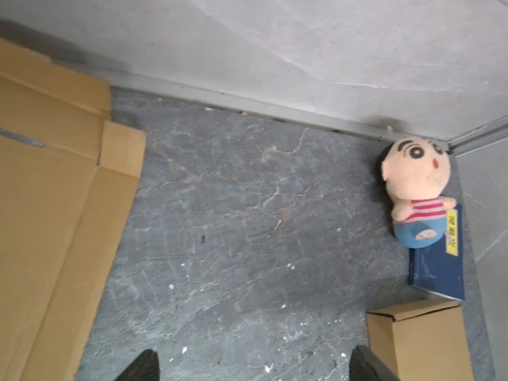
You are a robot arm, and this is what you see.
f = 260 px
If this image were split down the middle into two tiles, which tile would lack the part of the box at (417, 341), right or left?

left

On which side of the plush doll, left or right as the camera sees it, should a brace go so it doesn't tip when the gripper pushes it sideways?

right

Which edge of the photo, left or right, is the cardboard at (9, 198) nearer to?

left

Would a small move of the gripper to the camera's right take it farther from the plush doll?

no

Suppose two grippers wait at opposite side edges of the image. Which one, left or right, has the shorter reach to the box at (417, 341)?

right

